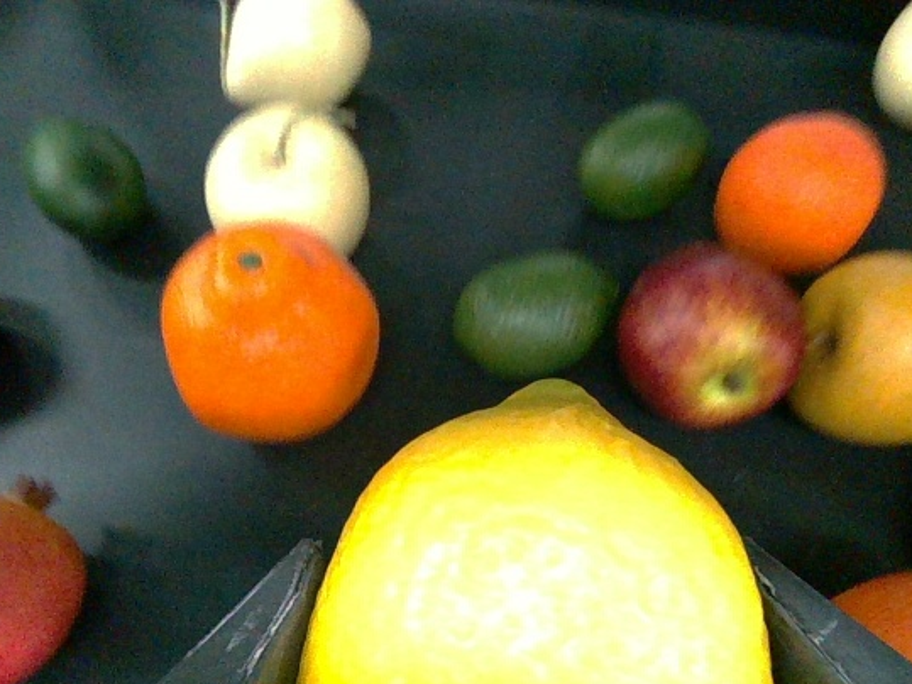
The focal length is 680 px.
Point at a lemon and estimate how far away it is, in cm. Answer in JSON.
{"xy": [538, 634], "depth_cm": 6.6}
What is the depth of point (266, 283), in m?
0.236
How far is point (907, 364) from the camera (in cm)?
24.9
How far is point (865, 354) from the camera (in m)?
0.255
